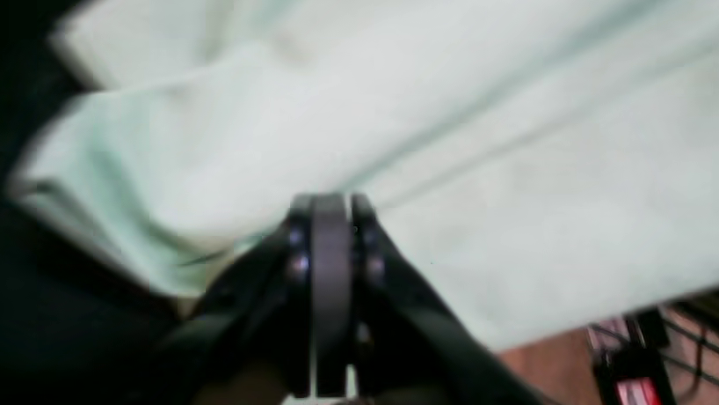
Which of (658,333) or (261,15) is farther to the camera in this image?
(658,333)

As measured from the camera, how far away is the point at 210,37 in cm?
17.8

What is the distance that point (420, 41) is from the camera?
0.170 metres

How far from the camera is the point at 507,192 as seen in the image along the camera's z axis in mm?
164

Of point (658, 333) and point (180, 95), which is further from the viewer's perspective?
point (658, 333)

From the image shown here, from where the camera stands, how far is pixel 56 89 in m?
0.185

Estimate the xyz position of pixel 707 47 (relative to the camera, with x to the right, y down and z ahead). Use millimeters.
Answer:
(110, -49, 164)

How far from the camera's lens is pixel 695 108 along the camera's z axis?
0.538 ft

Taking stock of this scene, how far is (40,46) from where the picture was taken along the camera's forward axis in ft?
0.603

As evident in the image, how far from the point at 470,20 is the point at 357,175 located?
0.208 ft

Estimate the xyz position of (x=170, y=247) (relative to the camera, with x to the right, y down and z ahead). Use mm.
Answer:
(-72, 17, 177)

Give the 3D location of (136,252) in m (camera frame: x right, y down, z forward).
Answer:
(-0.084, 0.019, 0.174)

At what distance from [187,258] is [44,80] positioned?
0.300 ft

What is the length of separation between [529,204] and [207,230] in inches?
4.46

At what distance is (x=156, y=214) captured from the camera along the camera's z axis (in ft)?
0.572

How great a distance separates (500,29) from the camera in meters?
0.167

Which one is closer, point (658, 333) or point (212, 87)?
point (212, 87)

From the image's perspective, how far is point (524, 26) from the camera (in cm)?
16.6

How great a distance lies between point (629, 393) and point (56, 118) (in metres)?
0.900

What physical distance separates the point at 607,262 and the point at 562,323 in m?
0.024

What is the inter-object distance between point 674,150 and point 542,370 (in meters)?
0.788
